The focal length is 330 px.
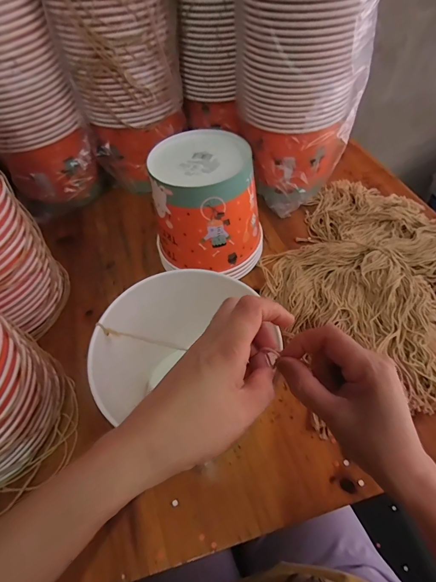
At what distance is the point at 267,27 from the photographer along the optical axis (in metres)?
0.403

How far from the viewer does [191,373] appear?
20.4 centimetres

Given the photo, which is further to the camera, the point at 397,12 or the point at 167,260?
the point at 397,12

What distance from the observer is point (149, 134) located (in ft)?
1.788

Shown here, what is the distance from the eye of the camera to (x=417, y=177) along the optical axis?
1.309m

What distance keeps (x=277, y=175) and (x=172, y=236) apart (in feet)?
0.732

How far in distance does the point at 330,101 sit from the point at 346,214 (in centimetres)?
16.8

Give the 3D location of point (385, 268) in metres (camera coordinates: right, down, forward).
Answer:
(0.214, -0.028, 0.419)

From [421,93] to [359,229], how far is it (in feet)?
3.048

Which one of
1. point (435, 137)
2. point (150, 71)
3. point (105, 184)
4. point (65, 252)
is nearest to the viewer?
point (150, 71)

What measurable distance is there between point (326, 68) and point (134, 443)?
47.2 centimetres

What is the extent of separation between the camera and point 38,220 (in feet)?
1.873

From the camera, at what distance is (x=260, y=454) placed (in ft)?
1.149

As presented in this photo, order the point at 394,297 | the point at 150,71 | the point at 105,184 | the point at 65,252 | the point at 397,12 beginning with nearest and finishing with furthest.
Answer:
the point at 394,297
the point at 150,71
the point at 65,252
the point at 105,184
the point at 397,12

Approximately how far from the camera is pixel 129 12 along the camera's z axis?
0.420m

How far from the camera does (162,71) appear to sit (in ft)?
1.573

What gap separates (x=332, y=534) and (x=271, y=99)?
1.969 ft

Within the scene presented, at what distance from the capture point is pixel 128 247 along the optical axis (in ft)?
1.793

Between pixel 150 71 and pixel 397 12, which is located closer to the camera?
pixel 150 71

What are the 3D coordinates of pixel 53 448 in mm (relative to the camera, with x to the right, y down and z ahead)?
(-184, 176, 368)

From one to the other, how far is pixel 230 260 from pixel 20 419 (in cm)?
30.4

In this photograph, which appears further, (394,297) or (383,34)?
(383,34)

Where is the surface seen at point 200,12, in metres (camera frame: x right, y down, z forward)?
(-0.025, -0.402, 0.476)
